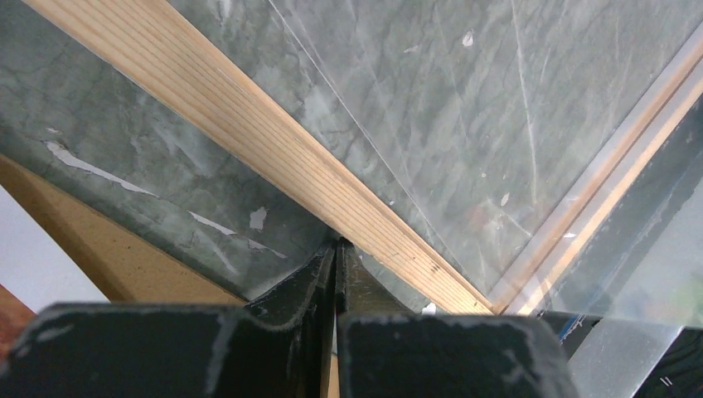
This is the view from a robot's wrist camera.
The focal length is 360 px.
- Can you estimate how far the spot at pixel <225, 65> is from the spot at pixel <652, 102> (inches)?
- around 10.8in
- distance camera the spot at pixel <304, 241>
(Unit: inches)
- around 5.7in
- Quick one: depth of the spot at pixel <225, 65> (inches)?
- around 3.8in
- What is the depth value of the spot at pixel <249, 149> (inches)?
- around 4.1in
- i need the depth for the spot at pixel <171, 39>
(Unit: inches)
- around 3.4in
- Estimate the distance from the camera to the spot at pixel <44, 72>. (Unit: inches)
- around 3.4in
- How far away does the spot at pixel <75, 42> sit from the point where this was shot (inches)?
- around 3.4in
